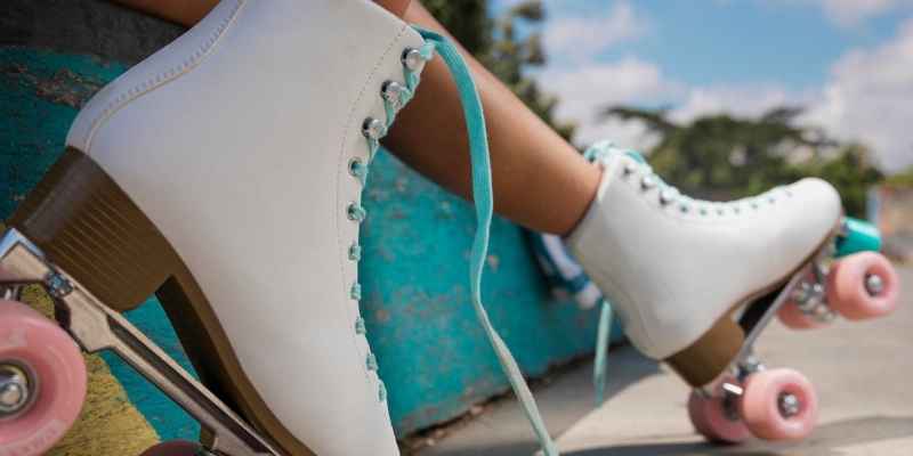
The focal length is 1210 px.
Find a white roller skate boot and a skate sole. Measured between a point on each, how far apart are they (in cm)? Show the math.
White roller skate boot: at (693, 258), depth ≈ 92.9 cm
Skate sole: at (729, 332), depth ≈ 96.0 cm
Offset in the image plane ≈ 6.9 cm
Depth offset = 96.0 − 92.9 = 3.1 cm
Distance = √(offset in the image plane² + depth offset²) = √(6.9² + 3.1²) = 7.6 cm
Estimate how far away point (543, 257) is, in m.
1.457
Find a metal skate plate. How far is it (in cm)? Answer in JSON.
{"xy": [764, 319], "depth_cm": 99.2}
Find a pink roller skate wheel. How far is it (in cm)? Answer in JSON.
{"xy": [780, 405], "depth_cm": 95.8}
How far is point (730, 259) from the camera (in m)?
0.948
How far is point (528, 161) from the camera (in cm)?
87.8
